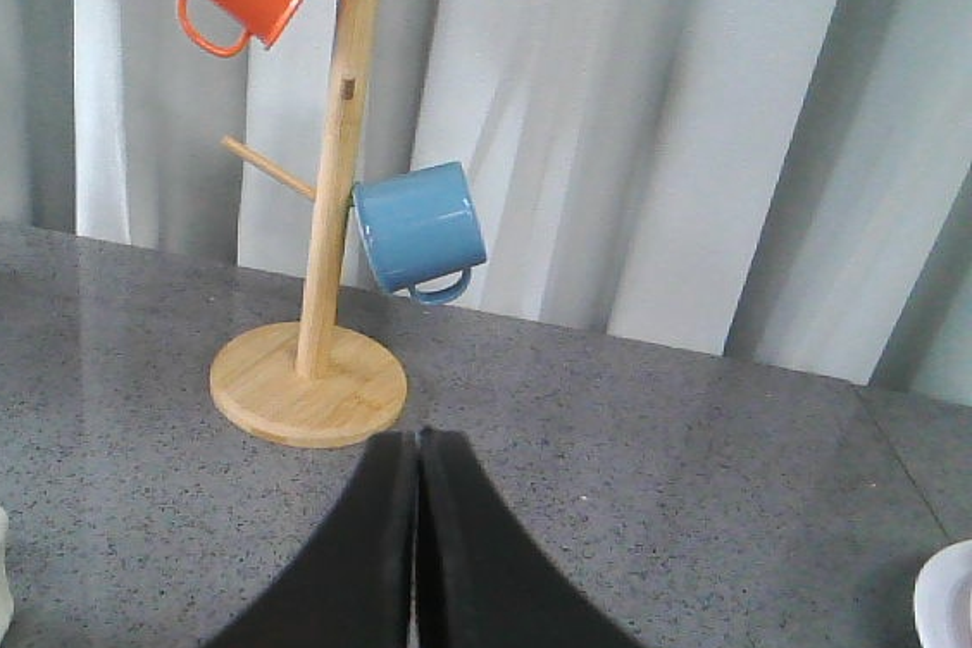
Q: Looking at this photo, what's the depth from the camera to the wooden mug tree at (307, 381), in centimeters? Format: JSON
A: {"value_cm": 55.6}
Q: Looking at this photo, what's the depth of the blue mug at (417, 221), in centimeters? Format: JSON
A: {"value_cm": 48.9}
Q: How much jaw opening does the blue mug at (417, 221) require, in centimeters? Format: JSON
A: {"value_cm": 6.8}
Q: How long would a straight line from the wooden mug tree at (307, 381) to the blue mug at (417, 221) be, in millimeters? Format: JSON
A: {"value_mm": 141}
